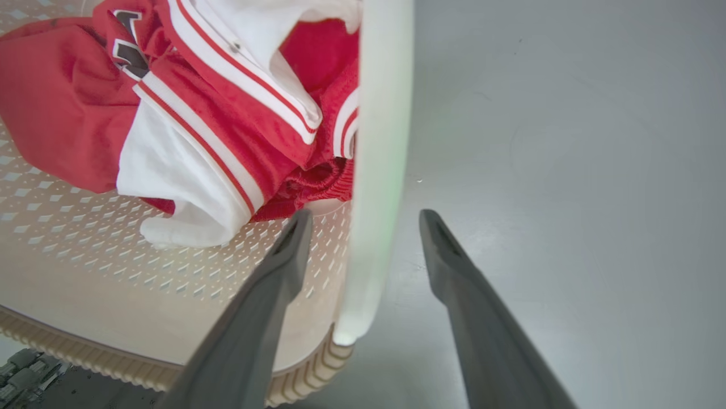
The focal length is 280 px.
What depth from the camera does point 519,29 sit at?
0.19 metres

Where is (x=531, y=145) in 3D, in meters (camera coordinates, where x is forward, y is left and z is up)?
(0.217, -0.134, 0.043)

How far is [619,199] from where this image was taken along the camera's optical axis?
0.720ft

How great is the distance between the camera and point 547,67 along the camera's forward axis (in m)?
0.20

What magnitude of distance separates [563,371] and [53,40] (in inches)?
20.66

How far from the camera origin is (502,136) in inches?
8.58

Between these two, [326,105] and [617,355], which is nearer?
[326,105]

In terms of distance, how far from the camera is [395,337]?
31.2 cm

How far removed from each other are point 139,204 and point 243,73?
0.484 feet

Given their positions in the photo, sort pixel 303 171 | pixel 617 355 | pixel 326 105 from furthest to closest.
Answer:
pixel 617 355 → pixel 303 171 → pixel 326 105

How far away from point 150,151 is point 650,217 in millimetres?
382

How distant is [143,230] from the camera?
0.19 metres

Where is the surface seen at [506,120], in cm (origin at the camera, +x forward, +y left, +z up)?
(21.3, -11.2, 6.1)

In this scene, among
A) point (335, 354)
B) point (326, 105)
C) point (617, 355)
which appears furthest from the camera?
point (617, 355)

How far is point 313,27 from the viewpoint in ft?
0.47

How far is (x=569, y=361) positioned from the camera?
28.3 cm

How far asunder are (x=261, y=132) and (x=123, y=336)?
0.458 ft

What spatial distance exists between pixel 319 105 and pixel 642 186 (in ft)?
0.84

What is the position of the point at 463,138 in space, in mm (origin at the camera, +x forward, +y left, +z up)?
(223, -82, 50)

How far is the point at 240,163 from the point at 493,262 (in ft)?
0.76

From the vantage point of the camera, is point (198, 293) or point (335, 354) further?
point (198, 293)

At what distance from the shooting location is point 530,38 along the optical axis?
191 millimetres

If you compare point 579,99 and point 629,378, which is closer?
point 579,99
